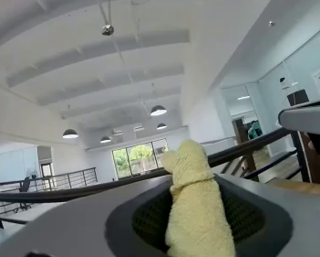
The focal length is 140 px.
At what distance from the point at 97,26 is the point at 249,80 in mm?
4245

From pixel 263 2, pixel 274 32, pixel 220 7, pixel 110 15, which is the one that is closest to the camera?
pixel 263 2

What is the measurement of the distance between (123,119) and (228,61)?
526.4 cm

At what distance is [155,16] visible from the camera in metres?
2.37

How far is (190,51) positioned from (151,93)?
2.59 metres

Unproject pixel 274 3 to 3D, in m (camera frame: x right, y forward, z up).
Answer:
(1.111, 0.727, 1.277)

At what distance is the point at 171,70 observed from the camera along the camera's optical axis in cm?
442.5

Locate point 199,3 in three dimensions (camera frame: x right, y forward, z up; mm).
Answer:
(628, 1913, 2387)

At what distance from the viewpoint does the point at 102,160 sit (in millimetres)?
6070

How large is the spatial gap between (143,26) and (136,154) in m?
4.98

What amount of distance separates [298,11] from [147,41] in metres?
3.51

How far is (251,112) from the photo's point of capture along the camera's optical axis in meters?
3.49

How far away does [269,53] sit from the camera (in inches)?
96.80

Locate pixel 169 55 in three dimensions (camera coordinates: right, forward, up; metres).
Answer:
(0.199, 3.690, 2.128)

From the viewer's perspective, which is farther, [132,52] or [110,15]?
[132,52]

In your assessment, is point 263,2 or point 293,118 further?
point 263,2

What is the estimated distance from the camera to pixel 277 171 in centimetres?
215.5

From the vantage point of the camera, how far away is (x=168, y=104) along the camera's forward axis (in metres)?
6.41

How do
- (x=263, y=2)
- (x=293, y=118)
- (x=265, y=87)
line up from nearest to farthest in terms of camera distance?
(x=293, y=118), (x=263, y=2), (x=265, y=87)

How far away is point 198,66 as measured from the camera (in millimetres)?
3161

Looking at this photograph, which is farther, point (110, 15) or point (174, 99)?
point (174, 99)

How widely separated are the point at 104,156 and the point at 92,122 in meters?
1.50

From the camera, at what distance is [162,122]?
6552 millimetres
